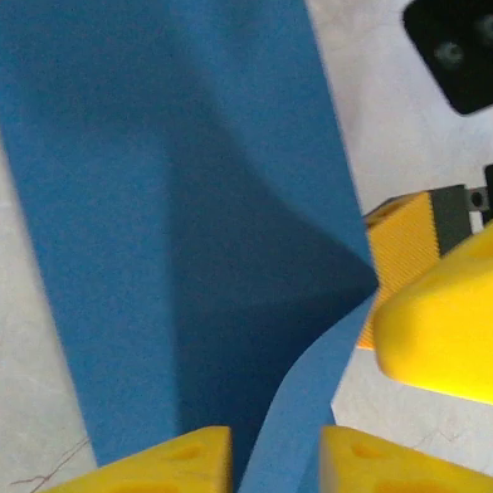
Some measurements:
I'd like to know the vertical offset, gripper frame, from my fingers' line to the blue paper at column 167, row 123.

0.048 meters up.

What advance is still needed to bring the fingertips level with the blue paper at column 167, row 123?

~0.072 meters.

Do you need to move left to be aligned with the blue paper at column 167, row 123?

Yes.

